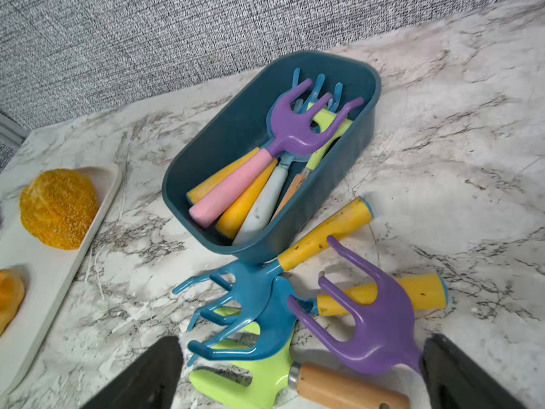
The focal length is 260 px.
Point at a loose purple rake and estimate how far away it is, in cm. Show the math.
Location: (377, 325)
Endpoints: (338, 359), (393, 278)
Apparent size = sqrt((393 - 338)^2 + (359 - 278)^2) = 98 px
Actual size: about 7.3 cm
Distance = focal length * actual size / apparent size = 260 * 7.3 / 98 = 19.4 cm
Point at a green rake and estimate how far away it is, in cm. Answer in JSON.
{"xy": [261, 386], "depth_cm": 21.1}
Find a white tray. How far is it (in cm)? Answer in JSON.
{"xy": [52, 261], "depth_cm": 37.9}
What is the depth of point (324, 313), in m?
0.223
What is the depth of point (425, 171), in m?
0.277
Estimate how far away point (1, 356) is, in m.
0.319
